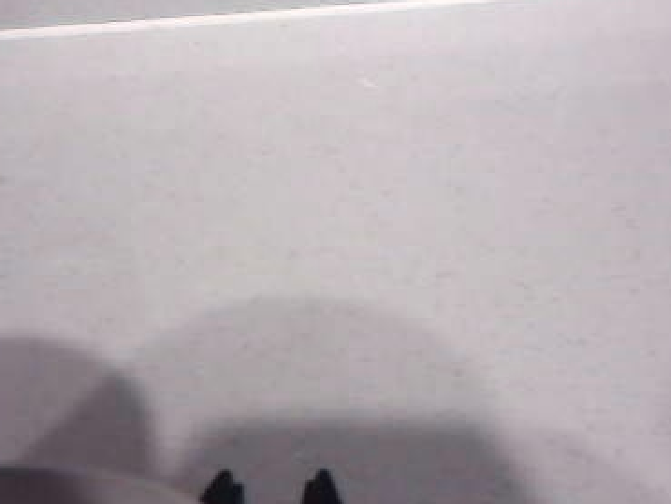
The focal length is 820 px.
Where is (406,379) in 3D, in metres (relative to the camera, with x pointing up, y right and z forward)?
(-0.031, 0.018, 0.207)

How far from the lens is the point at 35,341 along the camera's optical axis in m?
0.216

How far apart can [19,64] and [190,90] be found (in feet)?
0.213

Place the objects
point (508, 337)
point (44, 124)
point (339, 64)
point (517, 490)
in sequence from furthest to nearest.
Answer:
1. point (339, 64)
2. point (44, 124)
3. point (508, 337)
4. point (517, 490)

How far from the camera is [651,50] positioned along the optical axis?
0.309 m

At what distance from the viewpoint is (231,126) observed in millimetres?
277

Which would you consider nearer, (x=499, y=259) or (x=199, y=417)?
(x=199, y=417)

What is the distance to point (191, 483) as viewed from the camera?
18.9 cm

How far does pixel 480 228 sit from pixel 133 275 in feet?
0.329

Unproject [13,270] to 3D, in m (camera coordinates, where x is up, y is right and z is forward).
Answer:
(-0.005, -0.089, 0.233)

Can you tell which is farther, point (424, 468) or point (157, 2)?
point (157, 2)

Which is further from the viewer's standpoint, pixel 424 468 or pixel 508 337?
pixel 508 337

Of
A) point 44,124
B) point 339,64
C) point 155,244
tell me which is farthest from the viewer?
point 339,64

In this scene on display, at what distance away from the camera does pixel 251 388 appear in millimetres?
205

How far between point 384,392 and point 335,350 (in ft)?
0.057

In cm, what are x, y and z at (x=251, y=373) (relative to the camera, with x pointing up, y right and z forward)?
(-3.0, -2.1, 20.8)

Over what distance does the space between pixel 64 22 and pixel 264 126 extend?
98 mm

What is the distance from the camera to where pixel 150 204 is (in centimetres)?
25.1

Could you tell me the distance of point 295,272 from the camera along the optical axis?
232mm

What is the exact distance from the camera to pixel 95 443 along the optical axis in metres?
0.196

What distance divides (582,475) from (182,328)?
104 millimetres

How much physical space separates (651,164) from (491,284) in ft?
0.256

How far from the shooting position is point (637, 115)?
28.1 centimetres
